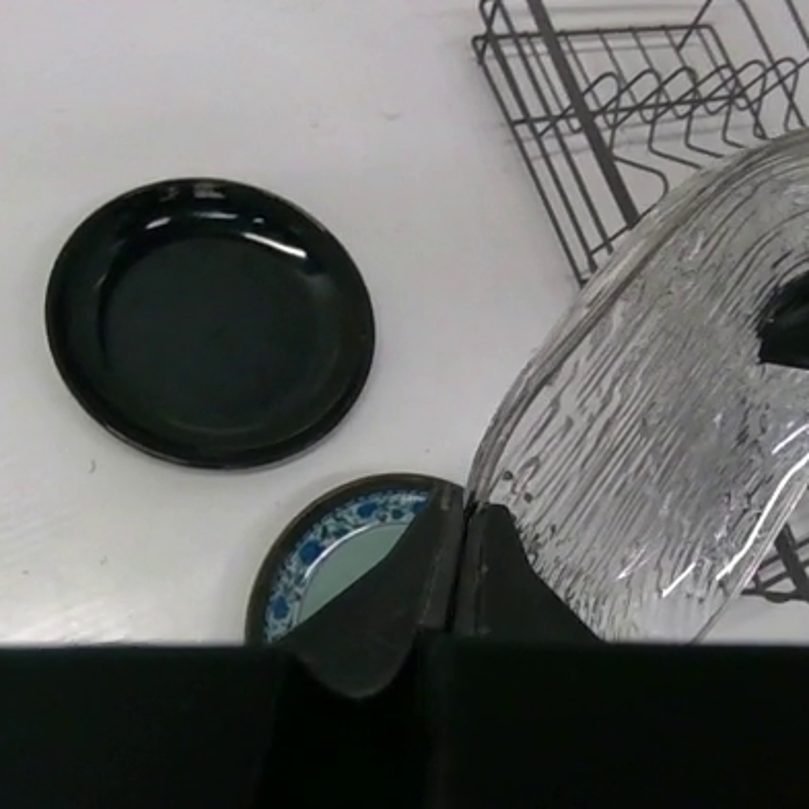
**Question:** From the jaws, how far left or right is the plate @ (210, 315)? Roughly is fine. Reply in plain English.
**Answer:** With respect to the gripper tips, the lateral displacement of the plate @ (210, 315) is 0.14 m left.

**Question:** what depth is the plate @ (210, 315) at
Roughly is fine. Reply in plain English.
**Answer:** The distance between the lens and the plate @ (210, 315) is 0.40 m.

